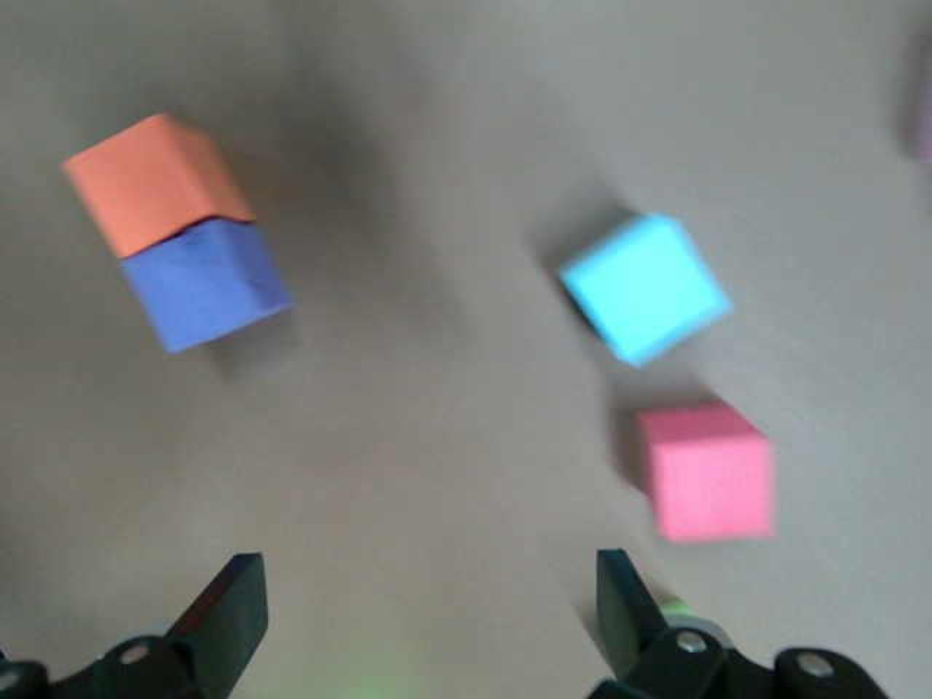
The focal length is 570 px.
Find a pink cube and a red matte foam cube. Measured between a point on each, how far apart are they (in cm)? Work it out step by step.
Pink cube: at (709, 459), depth ≈ 31.4 cm
Red matte foam cube: at (156, 178), depth ≈ 30.9 cm
Gap across the image ≈ 34.5 cm
Depth gap = 31.4 - 30.9 = 0.5 cm
Total distance = √(gap across the image² + depth gap²) = √(34.5² + 0.5²) = 34.5 cm
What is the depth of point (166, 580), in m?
0.443
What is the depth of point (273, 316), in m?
0.385
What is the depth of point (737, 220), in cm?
34.1
